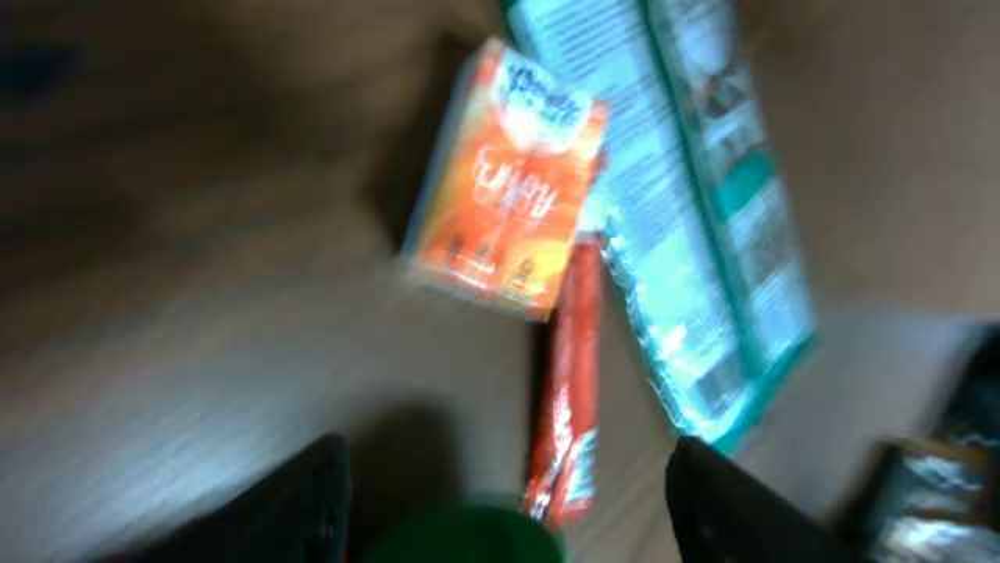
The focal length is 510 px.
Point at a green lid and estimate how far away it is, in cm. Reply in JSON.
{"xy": [485, 534], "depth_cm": 16.0}
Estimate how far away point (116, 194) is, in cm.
12.5
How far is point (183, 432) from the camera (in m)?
0.136
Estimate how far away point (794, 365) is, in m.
0.316
